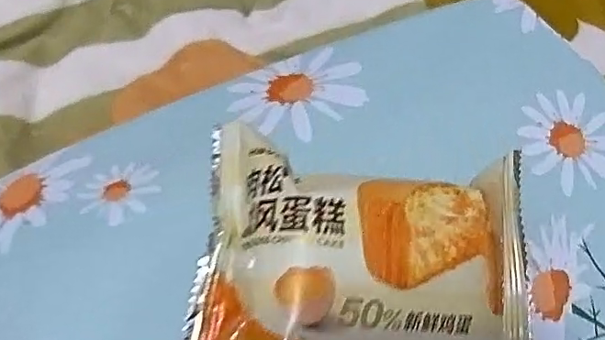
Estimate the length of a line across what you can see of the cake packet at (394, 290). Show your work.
True size ≈ 10.9 cm
Opposite edges: (195, 282), (528, 297)
Apparent size = √((528 - 195)² + (297 - 282)²) = 333 px
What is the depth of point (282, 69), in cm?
26.6
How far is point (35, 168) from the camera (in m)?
0.249
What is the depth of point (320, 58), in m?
0.267
